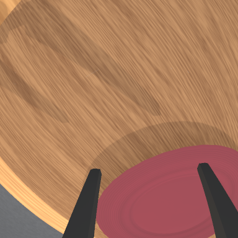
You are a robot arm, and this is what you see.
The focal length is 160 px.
> left or right to line up w/ the plate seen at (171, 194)?
Right
> What depth does the camera see the plate at?
About 15.9 cm
